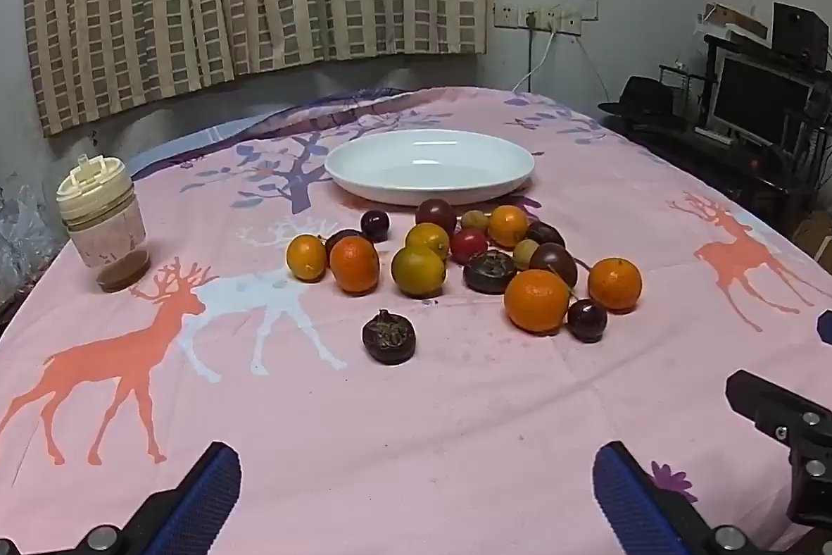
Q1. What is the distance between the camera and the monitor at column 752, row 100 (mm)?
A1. 1054 mm.

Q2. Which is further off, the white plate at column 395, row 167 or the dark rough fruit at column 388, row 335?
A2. The white plate.

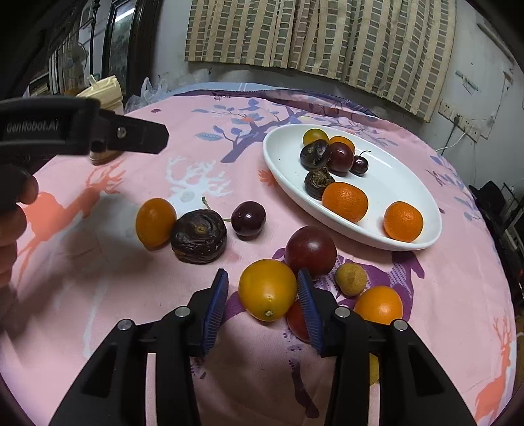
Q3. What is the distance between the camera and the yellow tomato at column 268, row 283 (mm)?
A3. 110 mm.

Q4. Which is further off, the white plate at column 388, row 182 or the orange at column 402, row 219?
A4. The white plate.

